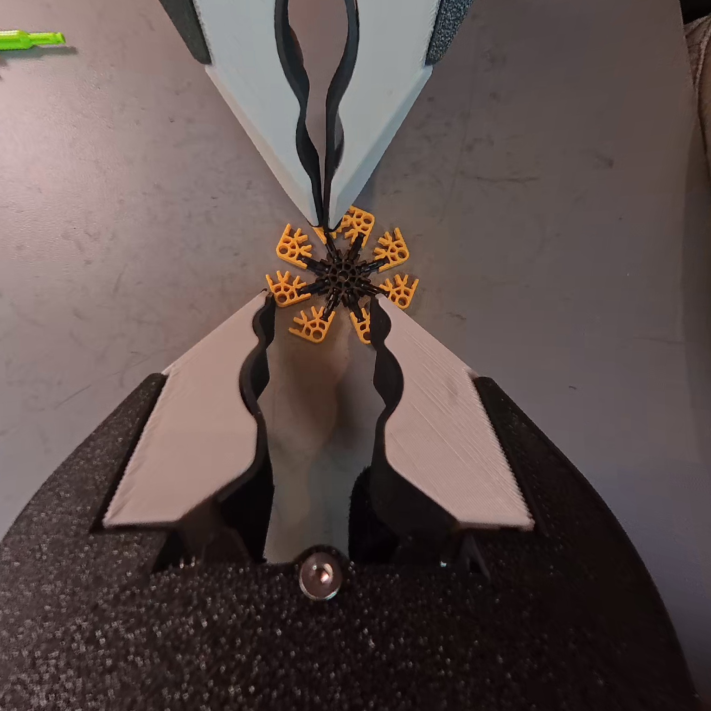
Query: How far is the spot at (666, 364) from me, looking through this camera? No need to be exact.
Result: 17 centimetres
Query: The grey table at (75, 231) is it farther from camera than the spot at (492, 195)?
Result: no
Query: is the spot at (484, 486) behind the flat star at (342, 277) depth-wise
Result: no
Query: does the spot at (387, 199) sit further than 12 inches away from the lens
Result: no
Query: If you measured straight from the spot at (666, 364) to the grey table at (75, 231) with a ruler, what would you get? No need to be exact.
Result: 26 centimetres
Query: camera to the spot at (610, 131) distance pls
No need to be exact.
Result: 18 centimetres
